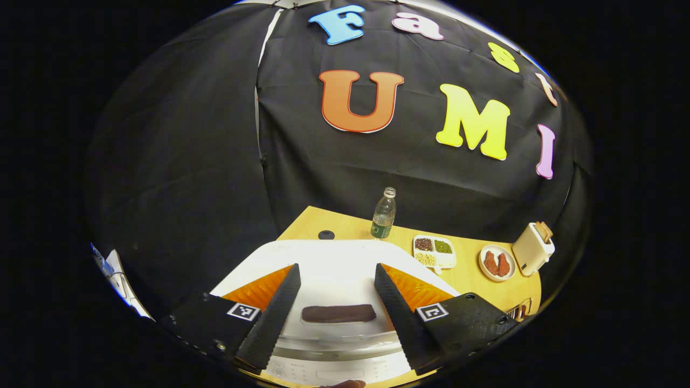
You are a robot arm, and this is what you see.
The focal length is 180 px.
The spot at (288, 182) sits 74.0 cm from the camera.
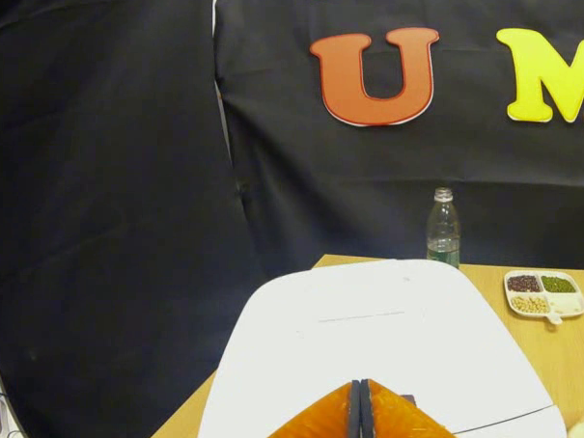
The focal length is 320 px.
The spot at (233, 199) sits 86.9 cm from the camera.
